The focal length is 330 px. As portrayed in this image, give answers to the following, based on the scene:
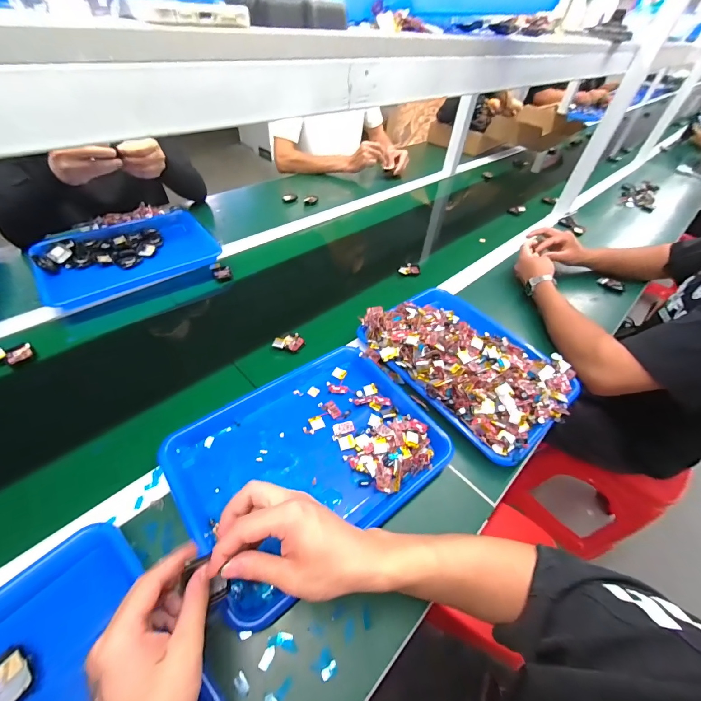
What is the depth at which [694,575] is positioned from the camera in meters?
1.082

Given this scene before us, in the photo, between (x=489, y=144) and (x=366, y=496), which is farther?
(x=489, y=144)

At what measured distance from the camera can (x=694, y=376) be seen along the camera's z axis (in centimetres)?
52.1

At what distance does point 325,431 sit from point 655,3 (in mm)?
1224

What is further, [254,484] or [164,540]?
[164,540]

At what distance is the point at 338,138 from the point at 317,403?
1.113 metres

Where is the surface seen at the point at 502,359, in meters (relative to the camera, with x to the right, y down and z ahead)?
(0.252, 0.015, 0.539)

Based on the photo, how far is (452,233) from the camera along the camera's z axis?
1560 millimetres

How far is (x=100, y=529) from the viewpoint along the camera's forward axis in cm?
35.0

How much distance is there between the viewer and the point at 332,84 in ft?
0.978

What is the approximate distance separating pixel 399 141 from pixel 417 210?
15.17 inches

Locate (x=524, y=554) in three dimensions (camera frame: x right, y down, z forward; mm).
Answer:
(177, 208, 331)

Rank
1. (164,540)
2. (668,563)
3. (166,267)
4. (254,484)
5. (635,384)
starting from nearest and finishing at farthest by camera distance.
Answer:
(254,484) → (164,540) → (635,384) → (166,267) → (668,563)

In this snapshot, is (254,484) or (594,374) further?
(594,374)

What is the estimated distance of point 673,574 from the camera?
110.5 cm

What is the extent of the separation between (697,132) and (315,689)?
2308 millimetres

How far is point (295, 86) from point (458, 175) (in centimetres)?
123.4

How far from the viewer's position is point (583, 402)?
74.1 cm

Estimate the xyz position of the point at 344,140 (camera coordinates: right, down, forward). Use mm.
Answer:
(-21, -786, 1219)

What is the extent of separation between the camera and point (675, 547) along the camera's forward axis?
44.30 inches

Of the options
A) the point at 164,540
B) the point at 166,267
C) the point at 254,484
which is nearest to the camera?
the point at 254,484

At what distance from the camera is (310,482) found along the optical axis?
0.426m

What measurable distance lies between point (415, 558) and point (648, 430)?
2.187ft
